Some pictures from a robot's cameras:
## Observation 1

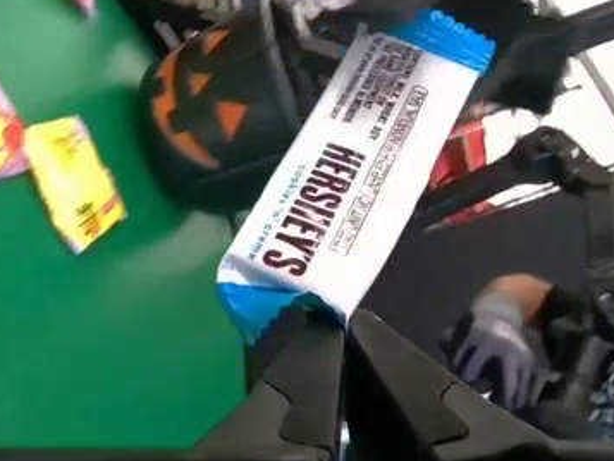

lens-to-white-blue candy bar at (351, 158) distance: 12 centimeters
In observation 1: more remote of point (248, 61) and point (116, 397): Point (248, 61)
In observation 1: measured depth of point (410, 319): 222 centimeters
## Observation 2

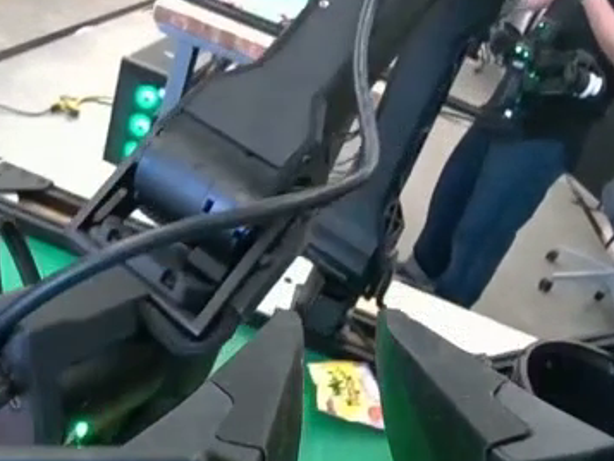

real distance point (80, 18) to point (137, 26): 39 centimeters
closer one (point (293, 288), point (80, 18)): Point (293, 288)
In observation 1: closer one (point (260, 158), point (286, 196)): Point (286, 196)
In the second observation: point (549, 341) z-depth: 47 centimeters
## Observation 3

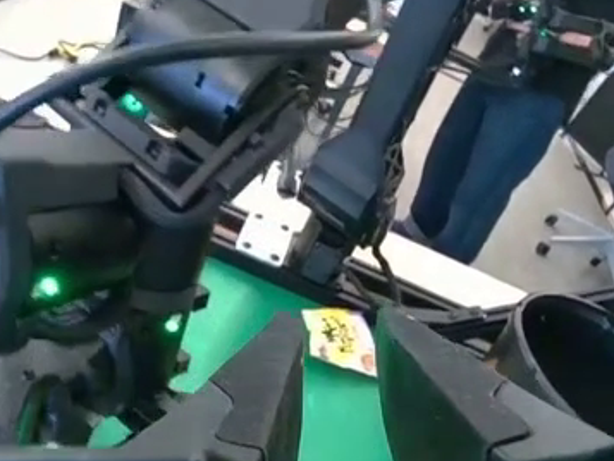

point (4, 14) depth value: 264 centimeters
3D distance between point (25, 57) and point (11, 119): 263 centimeters
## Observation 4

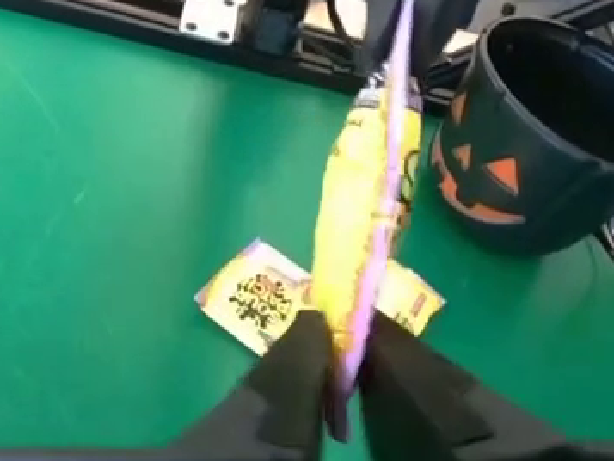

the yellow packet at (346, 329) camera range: 10 centimeters
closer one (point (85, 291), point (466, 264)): Point (85, 291)
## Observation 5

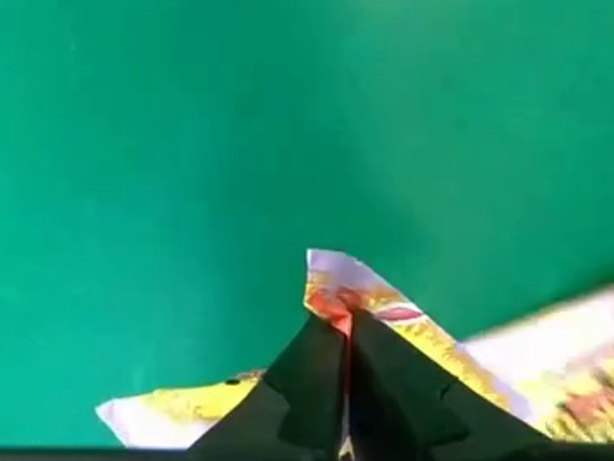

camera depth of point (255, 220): 15 centimeters
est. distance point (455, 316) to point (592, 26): 8 centimeters
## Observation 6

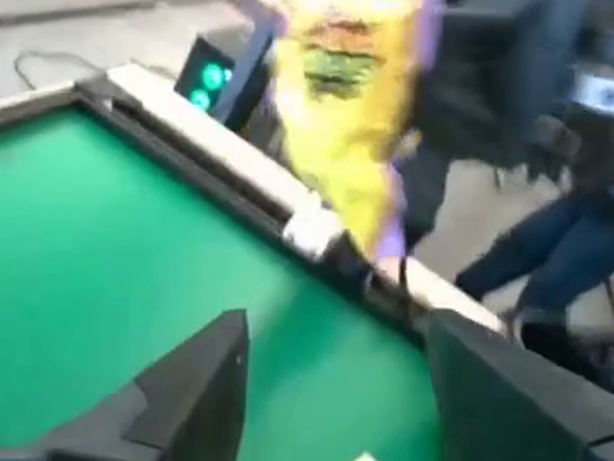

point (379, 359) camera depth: 58 centimeters
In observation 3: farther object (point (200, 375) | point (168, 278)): Point (200, 375)
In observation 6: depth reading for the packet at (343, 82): 15 centimeters
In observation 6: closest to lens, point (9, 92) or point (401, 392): Point (401, 392)
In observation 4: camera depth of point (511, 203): 42 centimeters
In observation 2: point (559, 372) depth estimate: 49 centimeters
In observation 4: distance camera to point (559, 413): 41 centimeters
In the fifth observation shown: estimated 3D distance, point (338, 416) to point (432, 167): 9 centimeters
